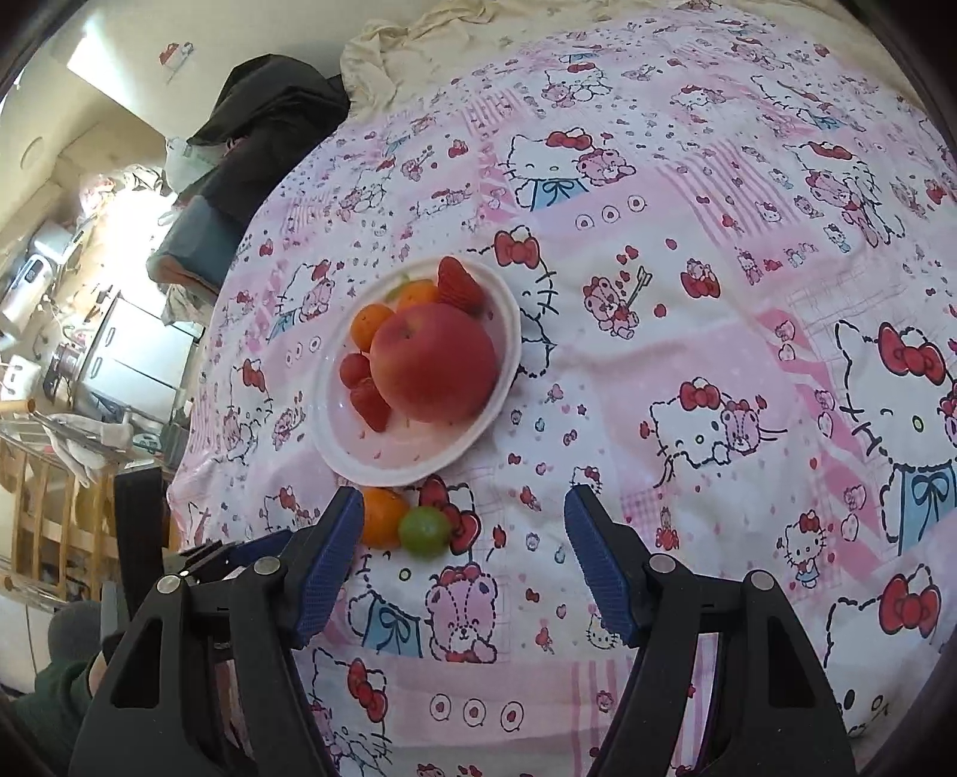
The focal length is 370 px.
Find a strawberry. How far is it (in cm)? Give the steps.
Pixel: (460, 290)
Edge pixels: (437, 275), (485, 295)
Span in the image = √((485 − 437)² + (295 − 275)²) = 52 px
Physical span ≈ 3.9 cm
Distance = focal length × physical span ÷ span in the image = 370 × 3.9 ÷ 52 = 27.8 cm
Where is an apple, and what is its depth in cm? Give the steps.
Pixel: (433, 365)
Edge pixels: (372, 376), (494, 351)
Span in the image = √((494 − 372)² + (376 − 351)²) = 125 px
Physical span ≈ 8.0 cm
Distance = focal length × physical span ÷ span in the image = 370 × 8.0 ÷ 125 = 23.7 cm
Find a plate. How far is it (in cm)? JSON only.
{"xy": [407, 452], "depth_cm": 27.0}
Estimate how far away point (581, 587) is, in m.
0.16
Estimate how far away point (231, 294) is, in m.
0.47
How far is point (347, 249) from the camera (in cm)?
40.8
